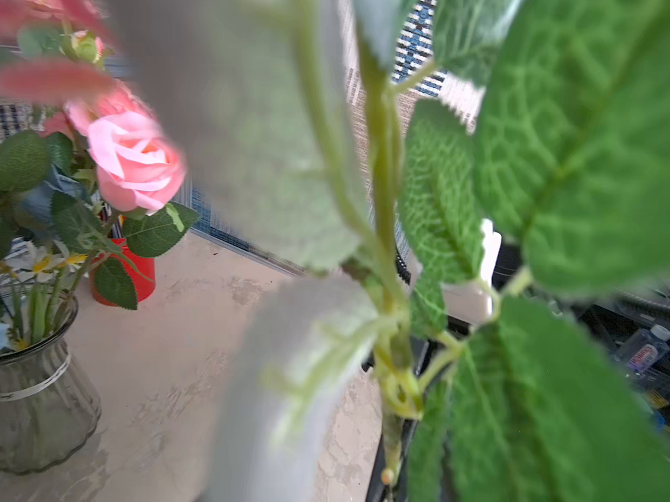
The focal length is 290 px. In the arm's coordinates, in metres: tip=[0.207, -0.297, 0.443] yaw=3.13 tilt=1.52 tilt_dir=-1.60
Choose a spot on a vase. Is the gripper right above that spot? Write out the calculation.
Vase: at (34, 407)
Going straight down, the gripper lands: below the image
Offset right in the image ≈ -0.284 m
Offset up in the image ≈ 0.136 m
Image right, in the arm's axes = (cos(yaw), sin(yaw)) = (cos(3.13), sin(3.13)) = (-1.000, 0.012)
Image up, in the arm's axes = (-sin(yaw), cos(yaw)) = (-0.012, -1.000)
Move = offset right × image right + offset up × image up = -0.284 × (-1.000, 0.012) + 0.136 × (-0.012, -1.000) = (0.282, -0.139) m
Target = tip + move = (0.207, -0.297) + (0.282, -0.139) = (0.489, -0.436) m
Distance to move = √(0.282² + (-0.139)²) = 0.314 m
Lined up (within 0.02 m)? 0.314 ≥ 0.02, so no
